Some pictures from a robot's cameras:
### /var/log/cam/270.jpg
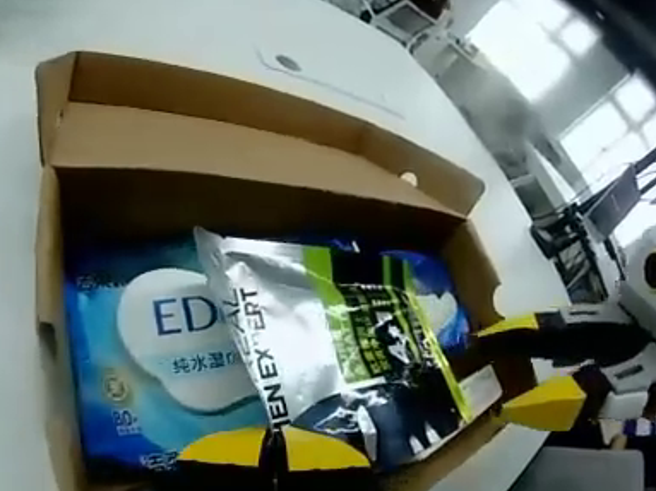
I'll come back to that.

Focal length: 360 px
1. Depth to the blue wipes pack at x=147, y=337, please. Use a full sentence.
The range from the camera to the blue wipes pack at x=147, y=337 is 0.143 m.
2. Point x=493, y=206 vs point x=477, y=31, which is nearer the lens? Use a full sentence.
Checking point x=493, y=206 against point x=477, y=31, the one with less depth is point x=493, y=206.
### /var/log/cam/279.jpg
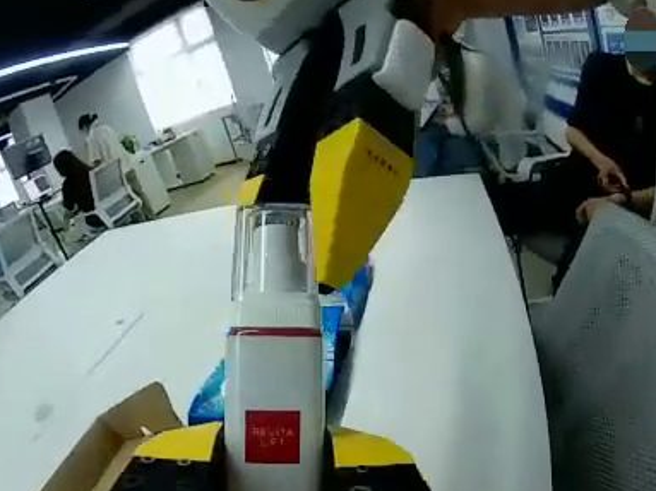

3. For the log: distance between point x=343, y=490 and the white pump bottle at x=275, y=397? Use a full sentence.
Going straight from point x=343, y=490 to the white pump bottle at x=275, y=397 covers 0.033 m.
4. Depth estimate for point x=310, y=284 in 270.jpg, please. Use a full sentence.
In camera coordinates, point x=310, y=284 in 270.jpg has a depth of 0.170 m.
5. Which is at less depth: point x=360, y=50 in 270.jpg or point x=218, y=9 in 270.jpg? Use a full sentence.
Checking point x=360, y=50 in 270.jpg against point x=218, y=9 in 270.jpg, the one with less depth is point x=218, y=9 in 270.jpg.
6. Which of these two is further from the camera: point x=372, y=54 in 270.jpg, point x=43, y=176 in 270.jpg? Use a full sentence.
Of the two, point x=372, y=54 in 270.jpg and point x=43, y=176 in 270.jpg, the farther is point x=372, y=54 in 270.jpg.
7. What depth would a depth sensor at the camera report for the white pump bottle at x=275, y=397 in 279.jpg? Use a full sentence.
The z-distance from the camera to the white pump bottle at x=275, y=397 in 279.jpg is 0.093 m.
